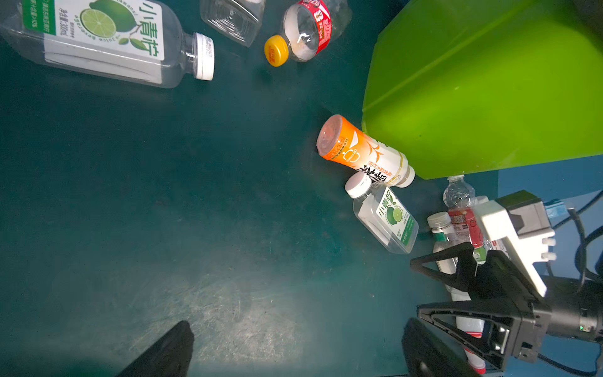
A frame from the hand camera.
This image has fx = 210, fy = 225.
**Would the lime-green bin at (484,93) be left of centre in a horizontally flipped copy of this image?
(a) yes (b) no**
a

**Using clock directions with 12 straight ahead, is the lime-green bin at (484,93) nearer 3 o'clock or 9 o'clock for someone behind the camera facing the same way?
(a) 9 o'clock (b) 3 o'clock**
b

